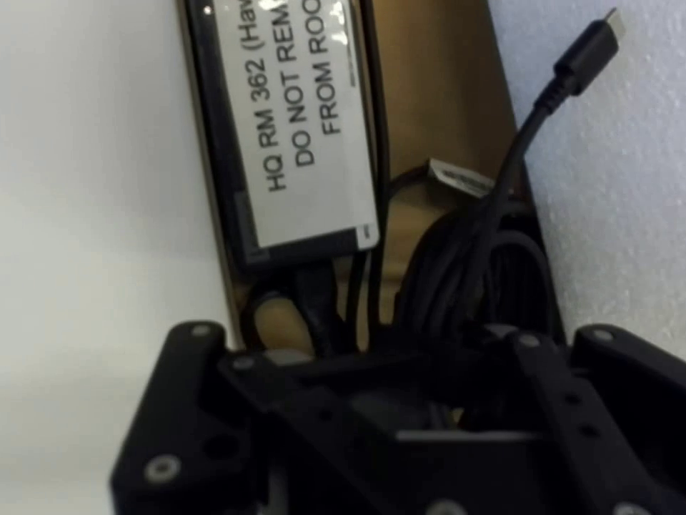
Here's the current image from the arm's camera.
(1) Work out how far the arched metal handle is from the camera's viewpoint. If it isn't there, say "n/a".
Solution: n/a
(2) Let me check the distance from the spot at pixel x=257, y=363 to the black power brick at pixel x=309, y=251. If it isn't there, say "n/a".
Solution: 0.077 metres
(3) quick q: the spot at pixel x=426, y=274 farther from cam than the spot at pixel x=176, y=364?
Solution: yes
